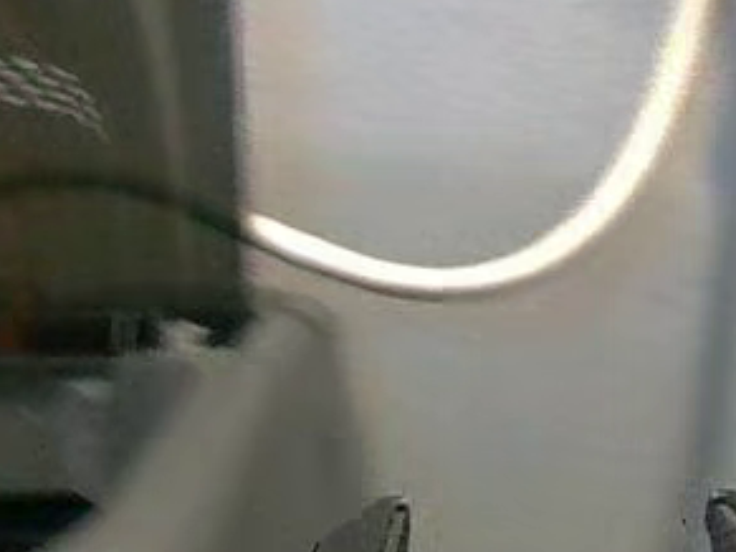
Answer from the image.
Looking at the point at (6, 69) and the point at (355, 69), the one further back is the point at (355, 69).
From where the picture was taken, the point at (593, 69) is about 54.6 centimeters away.
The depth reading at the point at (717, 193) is 52.7 centimeters.
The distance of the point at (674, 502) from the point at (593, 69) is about 25.2 centimeters.
